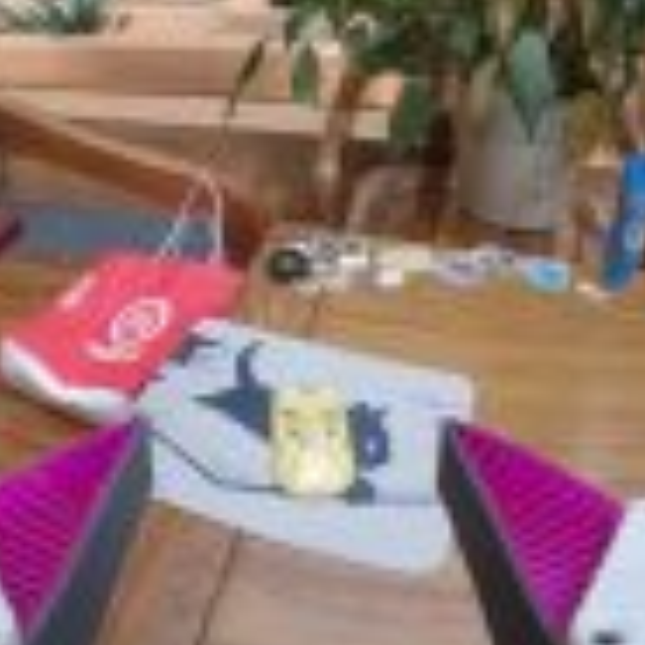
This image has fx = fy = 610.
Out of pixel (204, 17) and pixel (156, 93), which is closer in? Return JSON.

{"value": "pixel (156, 93)"}

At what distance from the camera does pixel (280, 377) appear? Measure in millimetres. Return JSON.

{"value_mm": 512}

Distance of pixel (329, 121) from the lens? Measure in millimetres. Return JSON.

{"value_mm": 1068}

